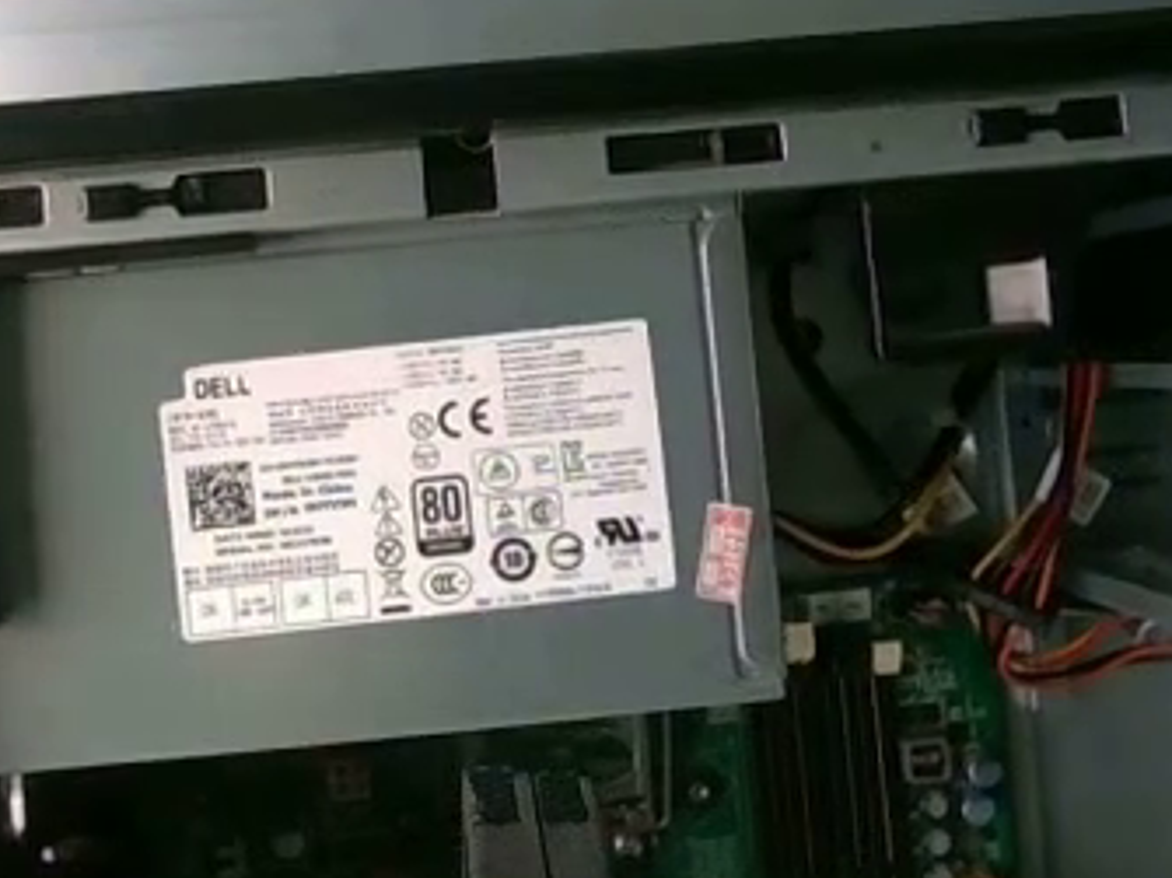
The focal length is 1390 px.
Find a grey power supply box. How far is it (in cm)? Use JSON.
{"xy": [232, 564], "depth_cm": 21.6}
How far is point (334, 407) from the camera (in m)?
0.217
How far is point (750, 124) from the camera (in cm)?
21.1
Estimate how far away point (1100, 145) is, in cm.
21.2
